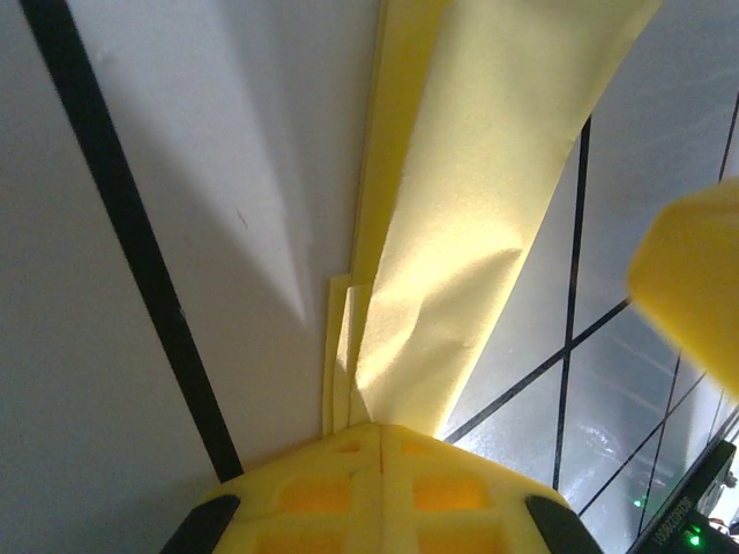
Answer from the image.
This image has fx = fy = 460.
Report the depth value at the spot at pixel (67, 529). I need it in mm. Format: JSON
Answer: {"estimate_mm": 61}
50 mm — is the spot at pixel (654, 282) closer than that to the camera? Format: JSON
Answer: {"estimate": false}
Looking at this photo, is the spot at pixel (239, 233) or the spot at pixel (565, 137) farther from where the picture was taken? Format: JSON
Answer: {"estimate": "spot at pixel (565, 137)"}
